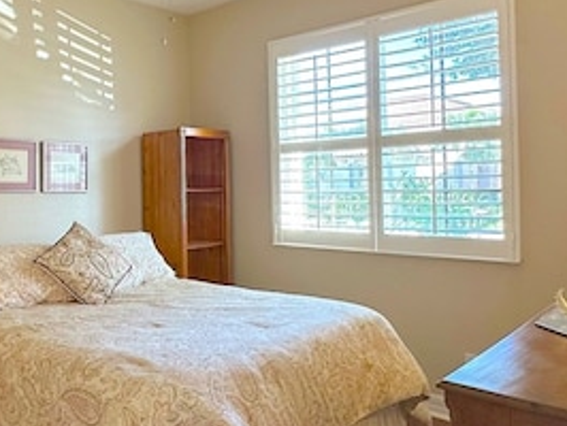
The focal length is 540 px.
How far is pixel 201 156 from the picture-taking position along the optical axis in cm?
418

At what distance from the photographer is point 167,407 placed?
5.14 feet

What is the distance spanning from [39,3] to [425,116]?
2478mm

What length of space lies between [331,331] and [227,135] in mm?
2265

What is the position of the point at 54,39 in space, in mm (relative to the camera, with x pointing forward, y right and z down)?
(3291, -1524, -1161)

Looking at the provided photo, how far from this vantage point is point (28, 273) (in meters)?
2.62

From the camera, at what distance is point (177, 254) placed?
149 inches

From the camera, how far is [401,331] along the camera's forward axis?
359cm

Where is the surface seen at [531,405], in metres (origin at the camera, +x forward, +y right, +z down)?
(1.32, 0.48, 0.39)

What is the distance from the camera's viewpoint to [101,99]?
3649mm

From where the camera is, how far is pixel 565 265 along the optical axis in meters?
3.16

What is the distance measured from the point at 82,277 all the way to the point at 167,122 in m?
1.86

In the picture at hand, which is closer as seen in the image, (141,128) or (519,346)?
(519,346)

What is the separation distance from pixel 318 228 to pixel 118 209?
1406mm

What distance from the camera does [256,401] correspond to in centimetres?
181

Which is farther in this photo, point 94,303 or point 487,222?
point 487,222

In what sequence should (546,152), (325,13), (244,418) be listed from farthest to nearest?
(325,13), (546,152), (244,418)

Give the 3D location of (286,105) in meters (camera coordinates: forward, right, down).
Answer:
(3.94, -0.03, -0.77)

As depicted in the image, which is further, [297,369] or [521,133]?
[521,133]

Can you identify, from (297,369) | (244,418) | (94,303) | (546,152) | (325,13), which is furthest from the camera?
(325,13)

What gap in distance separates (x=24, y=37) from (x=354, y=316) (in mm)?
2525

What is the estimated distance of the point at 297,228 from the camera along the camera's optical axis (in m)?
3.97

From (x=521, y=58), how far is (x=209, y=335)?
7.23 ft
